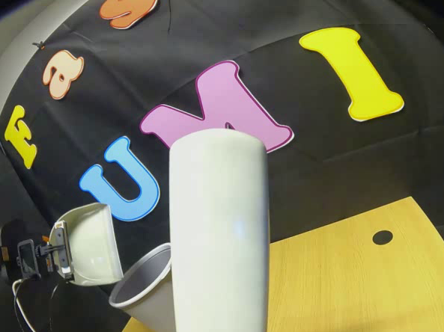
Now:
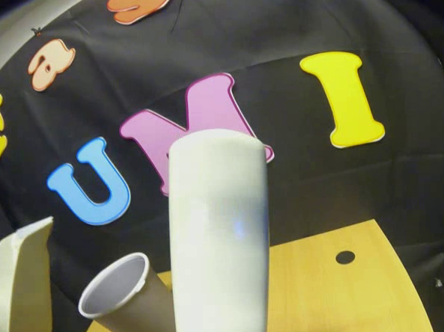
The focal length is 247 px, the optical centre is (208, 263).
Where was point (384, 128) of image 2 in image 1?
[402, 99]
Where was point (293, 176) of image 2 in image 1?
[318, 154]
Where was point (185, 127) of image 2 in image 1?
[201, 116]
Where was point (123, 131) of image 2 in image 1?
[144, 128]
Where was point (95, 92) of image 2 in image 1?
[110, 94]
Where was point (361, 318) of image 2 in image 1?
[400, 303]
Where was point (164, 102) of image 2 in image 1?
[177, 95]
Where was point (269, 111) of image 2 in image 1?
[281, 92]
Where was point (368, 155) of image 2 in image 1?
[392, 127]
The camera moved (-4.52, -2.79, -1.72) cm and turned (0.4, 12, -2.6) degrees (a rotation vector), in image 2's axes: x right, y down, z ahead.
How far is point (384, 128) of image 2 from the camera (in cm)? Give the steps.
In image 1: (402, 99)
Lens distortion: too large to triangulate
Depth by eye ~ 39.9 cm
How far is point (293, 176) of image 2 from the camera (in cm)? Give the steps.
In image 1: (318, 154)
Lens distortion: too large to triangulate
Depth by eye ~ 54.4 cm
